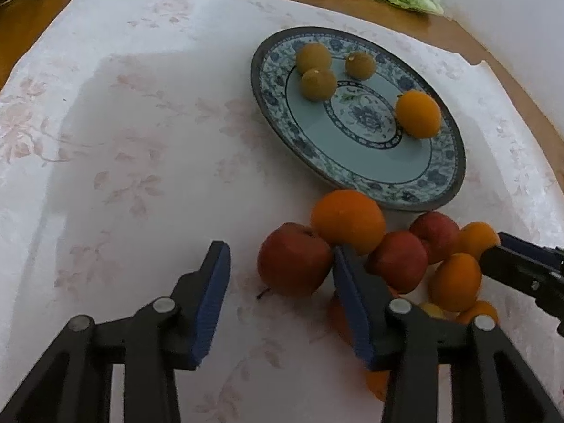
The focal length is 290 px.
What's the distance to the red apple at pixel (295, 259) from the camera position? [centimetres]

Approximately 10.9 cm.

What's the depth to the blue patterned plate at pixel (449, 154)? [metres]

The blue patterned plate at pixel (449, 154) sits about 0.201 m away.

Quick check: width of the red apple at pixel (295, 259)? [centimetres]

2.9 cm or so.

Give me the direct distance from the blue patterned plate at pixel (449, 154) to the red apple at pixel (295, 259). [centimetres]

My estimate is 16.4 cm.

